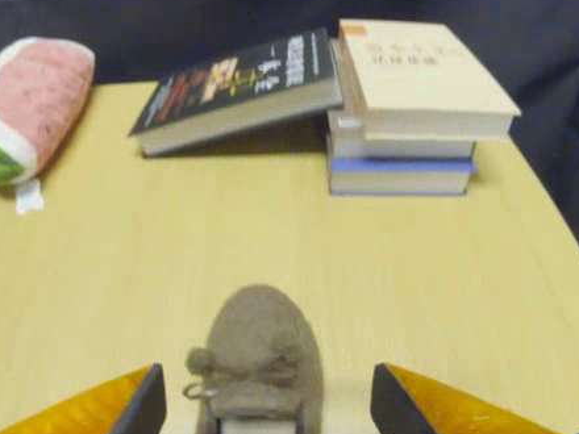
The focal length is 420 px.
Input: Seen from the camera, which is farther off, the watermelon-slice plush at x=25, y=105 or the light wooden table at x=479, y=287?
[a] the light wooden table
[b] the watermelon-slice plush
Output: [b]
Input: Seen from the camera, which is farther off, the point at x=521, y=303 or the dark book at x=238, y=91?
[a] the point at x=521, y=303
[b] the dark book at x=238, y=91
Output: [b]
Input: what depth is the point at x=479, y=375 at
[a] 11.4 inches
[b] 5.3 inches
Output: [a]
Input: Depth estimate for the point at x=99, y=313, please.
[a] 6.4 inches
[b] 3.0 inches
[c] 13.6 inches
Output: [c]
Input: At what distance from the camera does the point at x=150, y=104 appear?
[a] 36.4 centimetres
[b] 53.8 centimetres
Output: [b]
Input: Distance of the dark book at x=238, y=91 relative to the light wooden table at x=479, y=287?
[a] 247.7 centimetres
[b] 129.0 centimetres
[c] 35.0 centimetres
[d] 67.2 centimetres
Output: [c]
